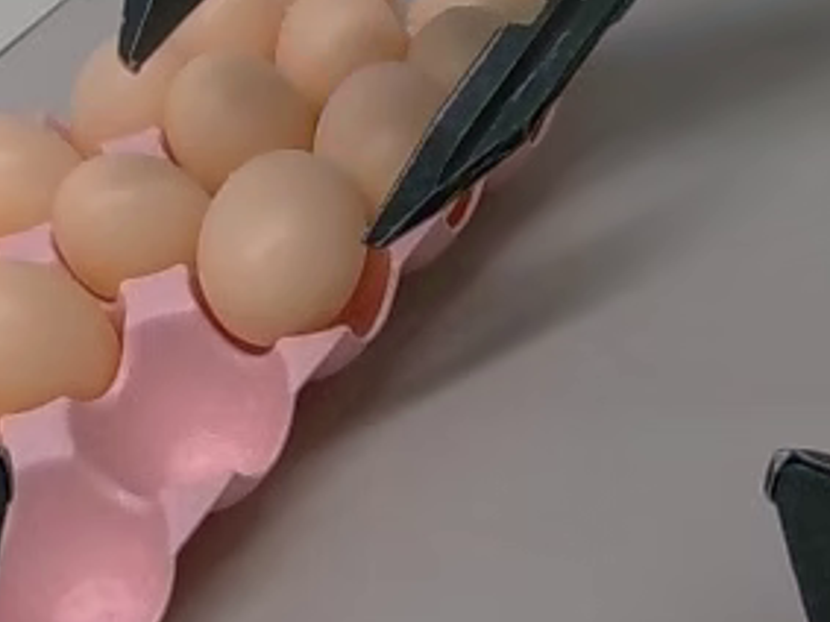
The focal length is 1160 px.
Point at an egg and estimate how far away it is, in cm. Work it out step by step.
Pixel: (283, 242)
Edges: (197, 249), (365, 249)
Span in pixels = 365 − 197 = 168 px
Real span ≈ 3.8 cm
Distance from the camera = focal length × real span ÷ span in pixels = 1160 × 3.8 ÷ 168 = 26.2 cm
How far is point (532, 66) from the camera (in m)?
0.23
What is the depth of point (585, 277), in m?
0.30
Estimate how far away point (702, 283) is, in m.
0.29
